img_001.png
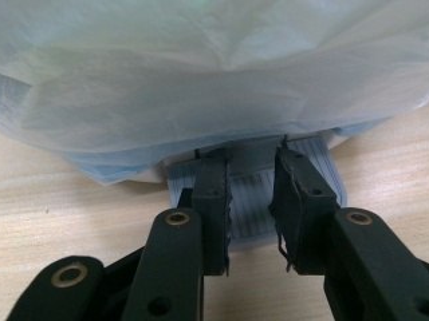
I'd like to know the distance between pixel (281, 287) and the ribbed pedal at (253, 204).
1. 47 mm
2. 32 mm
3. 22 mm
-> 2
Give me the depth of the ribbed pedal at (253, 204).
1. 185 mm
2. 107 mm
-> 2
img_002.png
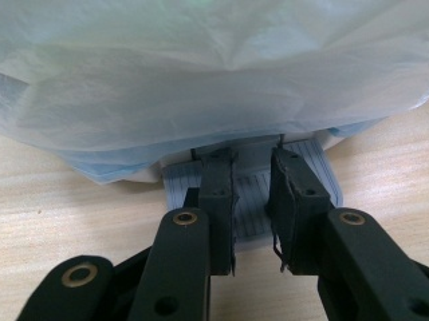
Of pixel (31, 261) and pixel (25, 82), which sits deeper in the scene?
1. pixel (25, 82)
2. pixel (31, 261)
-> 2
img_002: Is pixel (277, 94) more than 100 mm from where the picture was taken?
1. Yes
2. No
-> 2
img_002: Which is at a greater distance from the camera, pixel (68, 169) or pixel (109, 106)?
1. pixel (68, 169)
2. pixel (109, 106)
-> 1
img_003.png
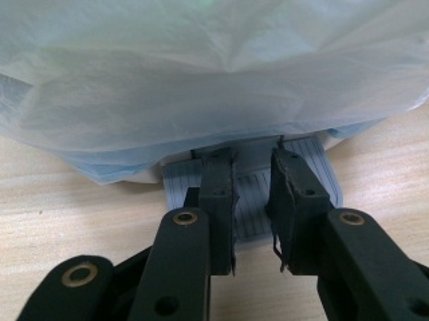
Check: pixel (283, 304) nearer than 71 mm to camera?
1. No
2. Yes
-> 1
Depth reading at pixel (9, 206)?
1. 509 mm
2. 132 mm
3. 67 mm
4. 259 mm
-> 2
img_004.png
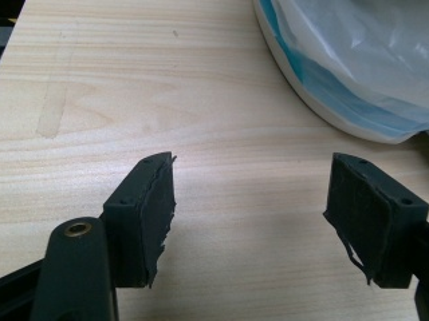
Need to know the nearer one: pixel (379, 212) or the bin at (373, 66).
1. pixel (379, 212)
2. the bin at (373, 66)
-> 1
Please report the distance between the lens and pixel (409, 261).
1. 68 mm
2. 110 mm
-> 1
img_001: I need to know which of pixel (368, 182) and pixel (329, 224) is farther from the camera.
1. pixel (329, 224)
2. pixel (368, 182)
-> 2
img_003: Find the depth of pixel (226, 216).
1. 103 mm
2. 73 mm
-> 2
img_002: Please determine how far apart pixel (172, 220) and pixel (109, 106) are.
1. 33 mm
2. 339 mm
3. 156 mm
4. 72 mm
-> 1
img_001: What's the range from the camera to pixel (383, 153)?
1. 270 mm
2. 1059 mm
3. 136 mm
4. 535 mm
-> 3
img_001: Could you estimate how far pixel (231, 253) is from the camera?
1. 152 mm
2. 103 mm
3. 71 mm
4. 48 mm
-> 2
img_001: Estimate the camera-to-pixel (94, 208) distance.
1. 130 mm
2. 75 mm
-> 1
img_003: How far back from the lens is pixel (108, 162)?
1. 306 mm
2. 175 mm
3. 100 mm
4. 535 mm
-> 3
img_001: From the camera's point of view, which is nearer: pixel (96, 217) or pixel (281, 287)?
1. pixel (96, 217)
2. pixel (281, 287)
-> 2
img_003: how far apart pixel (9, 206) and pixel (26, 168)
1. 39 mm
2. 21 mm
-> 2
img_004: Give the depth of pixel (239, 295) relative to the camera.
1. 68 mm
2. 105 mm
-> 2
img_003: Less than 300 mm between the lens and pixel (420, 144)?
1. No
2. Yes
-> 2
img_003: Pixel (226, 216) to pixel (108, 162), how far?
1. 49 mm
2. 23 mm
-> 1
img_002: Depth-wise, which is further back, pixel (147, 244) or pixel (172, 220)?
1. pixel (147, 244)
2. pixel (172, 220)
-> 1
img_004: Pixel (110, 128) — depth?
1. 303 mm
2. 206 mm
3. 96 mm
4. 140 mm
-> 4
